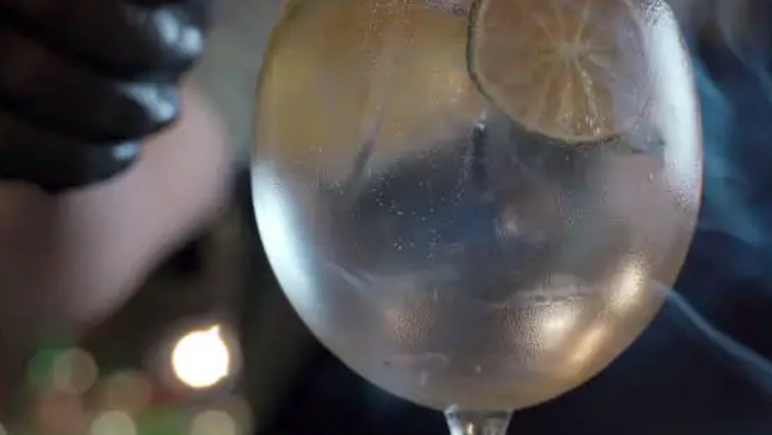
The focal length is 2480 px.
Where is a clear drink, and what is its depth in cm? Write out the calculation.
Pixel: (459, 198)
Edge pixels: (267, 57), (640, 332)
Size in pixels = √((640 - 267)² + (332 - 57)²) = 463 px
Real size ≈ 11.3 cm
Distance from the camera = focal length × real size / size in pixels = 2480 × 11.3 / 463 = 60.5 cm
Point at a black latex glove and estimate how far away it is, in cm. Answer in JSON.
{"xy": [45, 6], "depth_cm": 66.6}
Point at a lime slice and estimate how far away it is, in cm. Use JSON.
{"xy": [561, 50], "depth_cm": 60.6}
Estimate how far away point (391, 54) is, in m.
0.608
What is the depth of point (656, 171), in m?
0.613
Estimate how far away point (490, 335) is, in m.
0.601
